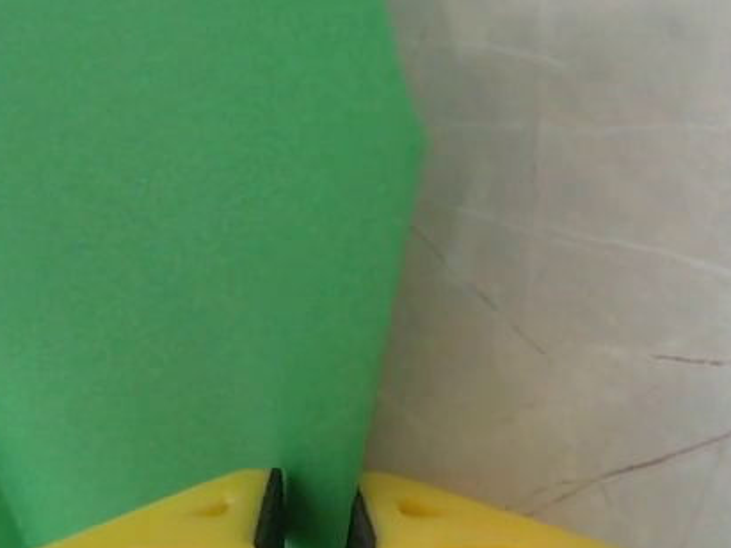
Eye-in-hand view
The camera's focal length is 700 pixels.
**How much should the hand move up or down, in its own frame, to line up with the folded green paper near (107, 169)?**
4.0 cm up.

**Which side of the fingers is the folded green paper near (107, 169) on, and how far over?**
2.8 cm left.

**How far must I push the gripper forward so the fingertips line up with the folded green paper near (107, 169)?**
Around 1.9 cm.

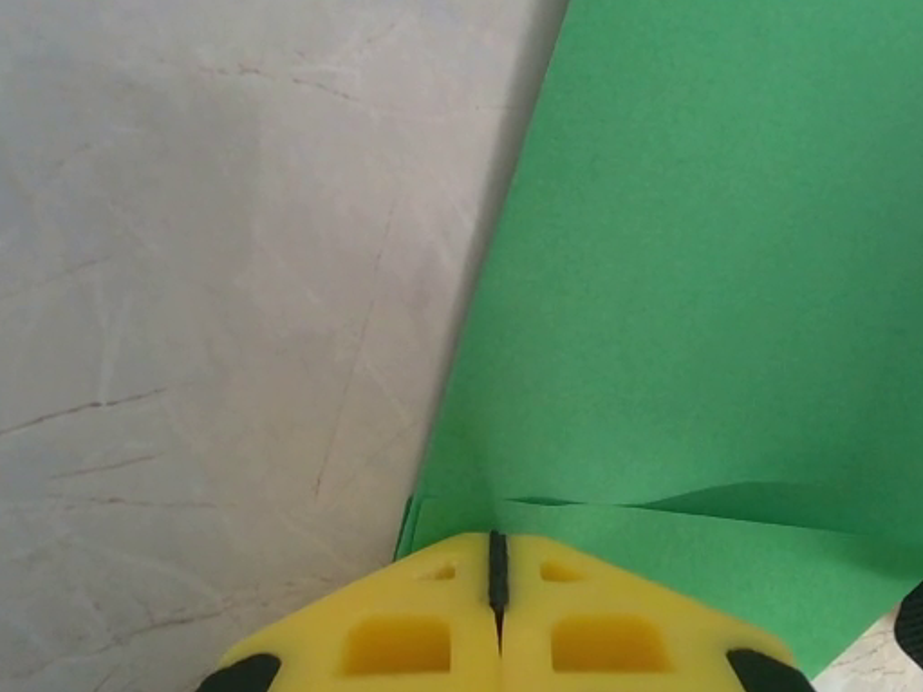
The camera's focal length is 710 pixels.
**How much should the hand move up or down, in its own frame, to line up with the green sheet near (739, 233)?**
3.5 cm up.

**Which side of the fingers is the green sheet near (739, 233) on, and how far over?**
3.6 cm right.

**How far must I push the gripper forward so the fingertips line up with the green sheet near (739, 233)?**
Around 3.3 cm.

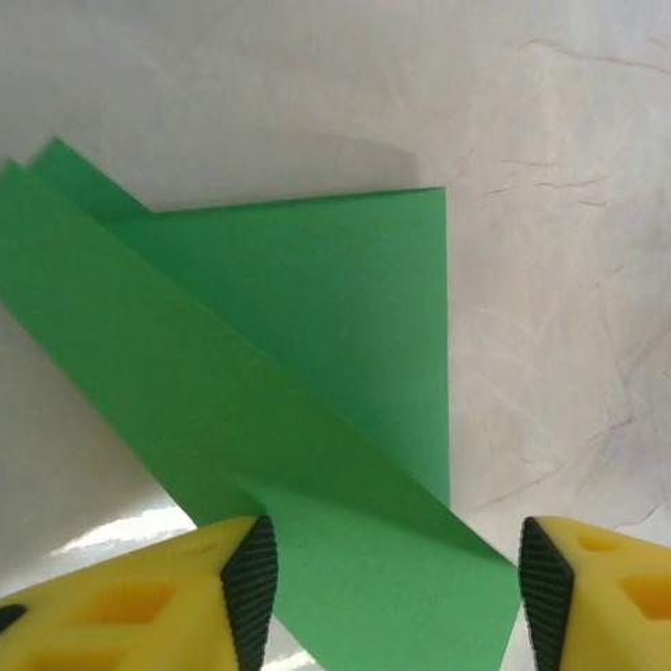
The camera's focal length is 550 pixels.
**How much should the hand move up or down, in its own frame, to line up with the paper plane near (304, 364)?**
2.2 cm up.

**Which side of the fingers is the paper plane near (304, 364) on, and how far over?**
1.7 cm left.

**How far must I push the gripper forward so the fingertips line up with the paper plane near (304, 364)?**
Around 2.3 cm.

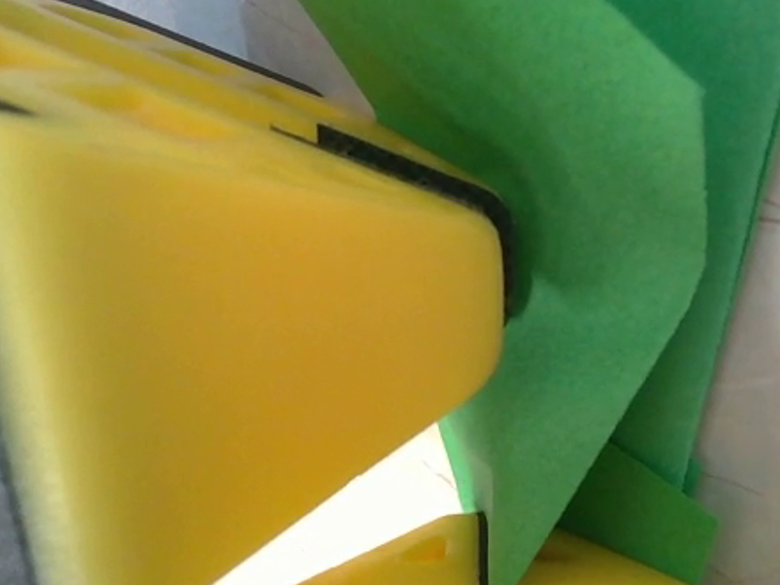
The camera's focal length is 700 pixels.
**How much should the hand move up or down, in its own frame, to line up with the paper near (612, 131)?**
5.9 cm up.

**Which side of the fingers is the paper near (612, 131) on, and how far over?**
1.0 cm right.

